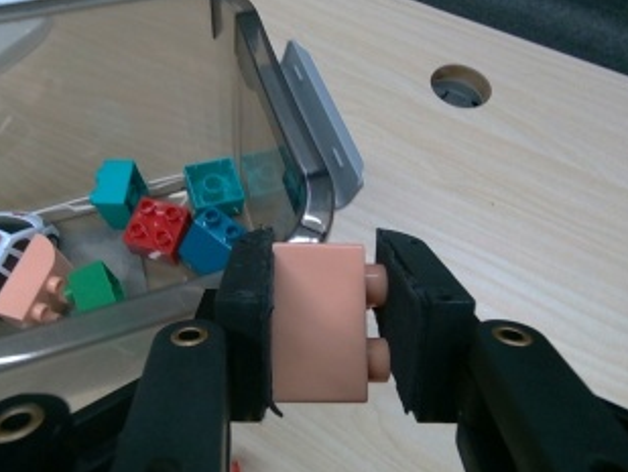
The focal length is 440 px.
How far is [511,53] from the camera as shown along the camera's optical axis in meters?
0.39

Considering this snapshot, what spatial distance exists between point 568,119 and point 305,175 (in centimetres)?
29.7

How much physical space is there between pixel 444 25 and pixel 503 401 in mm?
417

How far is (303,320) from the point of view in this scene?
8.9cm

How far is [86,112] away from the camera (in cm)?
24.7

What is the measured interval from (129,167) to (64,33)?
0.08m

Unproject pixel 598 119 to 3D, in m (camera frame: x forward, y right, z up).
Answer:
(0.364, 0.226, 0.093)

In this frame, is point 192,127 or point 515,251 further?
point 515,251

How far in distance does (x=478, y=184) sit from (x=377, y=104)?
100 mm

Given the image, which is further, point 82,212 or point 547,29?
point 547,29

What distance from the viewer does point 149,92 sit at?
247 millimetres

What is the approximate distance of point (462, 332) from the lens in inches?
2.97

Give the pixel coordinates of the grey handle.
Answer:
(324, 139)

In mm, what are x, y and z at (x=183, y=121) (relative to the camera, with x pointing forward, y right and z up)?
(271, -82, 72)

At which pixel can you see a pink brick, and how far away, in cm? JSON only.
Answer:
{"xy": [320, 322], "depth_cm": 8.9}

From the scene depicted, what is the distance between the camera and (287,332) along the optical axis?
8.8cm

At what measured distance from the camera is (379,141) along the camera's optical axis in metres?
0.34

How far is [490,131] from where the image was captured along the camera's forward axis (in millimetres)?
350

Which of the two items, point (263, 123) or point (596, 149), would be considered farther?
point (596, 149)
